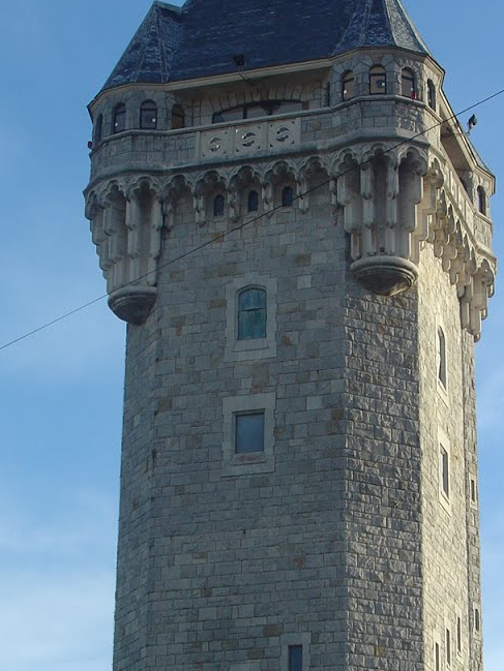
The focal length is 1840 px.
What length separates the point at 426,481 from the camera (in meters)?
40.9

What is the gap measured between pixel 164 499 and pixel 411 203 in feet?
28.7

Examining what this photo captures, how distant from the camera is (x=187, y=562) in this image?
131 ft

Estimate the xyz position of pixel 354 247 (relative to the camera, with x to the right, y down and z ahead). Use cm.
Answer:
(231, -199, 4156)

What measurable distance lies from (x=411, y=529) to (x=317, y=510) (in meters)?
2.12

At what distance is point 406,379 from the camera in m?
41.0

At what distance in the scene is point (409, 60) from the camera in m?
43.1

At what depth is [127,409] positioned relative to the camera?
142 feet

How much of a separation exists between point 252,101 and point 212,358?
7.02 m

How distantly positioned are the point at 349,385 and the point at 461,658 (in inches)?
284

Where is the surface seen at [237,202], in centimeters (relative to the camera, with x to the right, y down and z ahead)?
(-34, -311, 4299)

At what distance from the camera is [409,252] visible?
4154cm

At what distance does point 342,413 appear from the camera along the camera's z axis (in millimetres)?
40185

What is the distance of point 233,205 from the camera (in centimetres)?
4290

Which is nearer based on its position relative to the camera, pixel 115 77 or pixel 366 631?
pixel 366 631

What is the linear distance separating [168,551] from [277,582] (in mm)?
2693

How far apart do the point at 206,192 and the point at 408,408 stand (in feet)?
23.6

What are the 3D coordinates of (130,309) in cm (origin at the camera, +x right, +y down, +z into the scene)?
(-285, -61, 4338)

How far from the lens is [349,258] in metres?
41.6
